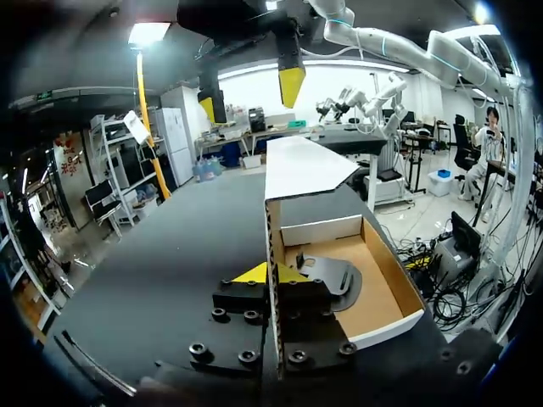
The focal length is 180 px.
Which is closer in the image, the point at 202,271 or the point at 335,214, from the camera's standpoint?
the point at 202,271

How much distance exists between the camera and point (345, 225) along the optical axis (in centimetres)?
26.5

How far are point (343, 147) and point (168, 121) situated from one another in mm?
3880

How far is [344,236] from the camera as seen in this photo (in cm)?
27.6

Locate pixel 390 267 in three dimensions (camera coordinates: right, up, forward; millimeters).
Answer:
(139, -81, 167)

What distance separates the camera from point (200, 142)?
437.5 centimetres

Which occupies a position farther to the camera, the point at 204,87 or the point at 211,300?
the point at 211,300

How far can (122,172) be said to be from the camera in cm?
212.1

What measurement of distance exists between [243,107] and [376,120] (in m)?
3.738

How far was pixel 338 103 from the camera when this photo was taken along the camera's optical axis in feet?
4.204

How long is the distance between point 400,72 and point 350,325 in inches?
257.98

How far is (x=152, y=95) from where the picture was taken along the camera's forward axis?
11.565 ft

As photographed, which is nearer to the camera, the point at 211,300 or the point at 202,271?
the point at 211,300

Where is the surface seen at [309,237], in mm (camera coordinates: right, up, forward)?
(58, -62, 277)

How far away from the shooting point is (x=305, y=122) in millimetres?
4230

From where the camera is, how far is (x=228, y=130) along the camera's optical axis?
4.520 meters

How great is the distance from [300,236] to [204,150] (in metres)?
4.808

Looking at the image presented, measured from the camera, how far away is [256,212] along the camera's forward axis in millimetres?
428

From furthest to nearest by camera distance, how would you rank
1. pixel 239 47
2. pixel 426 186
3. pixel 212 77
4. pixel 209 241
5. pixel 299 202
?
pixel 426 186 → pixel 299 202 → pixel 209 241 → pixel 212 77 → pixel 239 47

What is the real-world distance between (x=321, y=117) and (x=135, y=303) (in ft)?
7.354

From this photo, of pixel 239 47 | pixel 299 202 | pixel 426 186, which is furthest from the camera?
pixel 426 186

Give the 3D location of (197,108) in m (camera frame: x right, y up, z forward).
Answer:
(-2.211, 2.644, 4.437)

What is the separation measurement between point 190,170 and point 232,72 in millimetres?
2855
